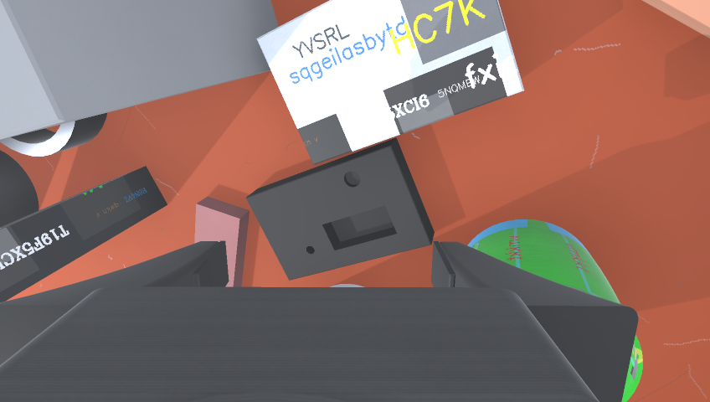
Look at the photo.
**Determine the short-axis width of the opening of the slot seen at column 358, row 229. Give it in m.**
around 0.017 meters

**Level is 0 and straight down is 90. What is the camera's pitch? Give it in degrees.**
around 62°

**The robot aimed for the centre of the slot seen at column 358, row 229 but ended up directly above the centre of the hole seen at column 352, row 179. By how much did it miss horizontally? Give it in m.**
around 0.029 meters

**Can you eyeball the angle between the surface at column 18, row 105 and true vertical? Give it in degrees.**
around 90°

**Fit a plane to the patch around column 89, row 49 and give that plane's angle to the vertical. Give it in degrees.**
around 0°

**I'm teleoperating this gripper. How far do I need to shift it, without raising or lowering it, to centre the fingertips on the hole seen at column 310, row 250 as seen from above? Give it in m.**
around 0.051 meters

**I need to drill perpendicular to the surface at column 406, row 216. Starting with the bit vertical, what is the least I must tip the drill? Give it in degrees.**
around 0°

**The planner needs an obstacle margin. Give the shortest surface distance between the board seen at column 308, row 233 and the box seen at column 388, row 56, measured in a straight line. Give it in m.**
around 0.006 meters

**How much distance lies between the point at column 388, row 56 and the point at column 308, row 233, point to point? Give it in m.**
around 0.111 meters

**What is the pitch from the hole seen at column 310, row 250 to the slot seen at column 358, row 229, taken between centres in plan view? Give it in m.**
around 0.034 meters

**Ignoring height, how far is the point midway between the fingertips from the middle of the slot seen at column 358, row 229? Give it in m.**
around 0.020 meters

